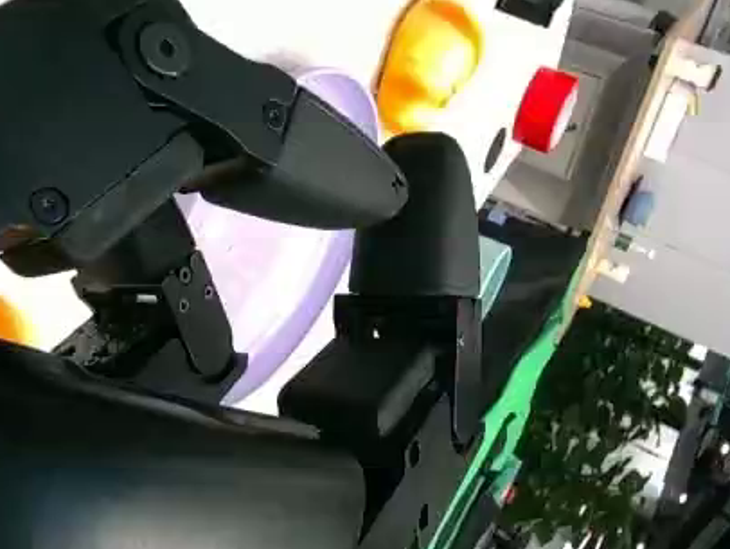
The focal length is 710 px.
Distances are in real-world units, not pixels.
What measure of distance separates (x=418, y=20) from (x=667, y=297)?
7.668ft

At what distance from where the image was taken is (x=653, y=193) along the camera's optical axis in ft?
7.547

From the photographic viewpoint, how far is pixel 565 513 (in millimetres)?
3605

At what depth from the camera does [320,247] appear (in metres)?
0.433

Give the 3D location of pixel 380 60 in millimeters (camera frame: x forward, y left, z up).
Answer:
(445, -10, 134)

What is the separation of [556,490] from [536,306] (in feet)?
9.185

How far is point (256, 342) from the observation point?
0.409 meters

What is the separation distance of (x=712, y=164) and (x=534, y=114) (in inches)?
63.87

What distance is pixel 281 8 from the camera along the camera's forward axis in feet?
1.081

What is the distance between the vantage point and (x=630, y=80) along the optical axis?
6.531 feet

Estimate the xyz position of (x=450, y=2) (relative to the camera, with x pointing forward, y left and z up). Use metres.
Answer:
(0.446, -0.053, 0.170)

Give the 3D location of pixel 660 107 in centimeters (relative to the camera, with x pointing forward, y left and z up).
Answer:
(200.5, -84.2, 47.7)

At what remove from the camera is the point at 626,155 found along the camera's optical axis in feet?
6.423

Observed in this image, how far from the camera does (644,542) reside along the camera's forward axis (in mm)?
4166

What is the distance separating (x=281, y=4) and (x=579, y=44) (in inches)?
74.66

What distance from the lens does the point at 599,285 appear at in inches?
102.85
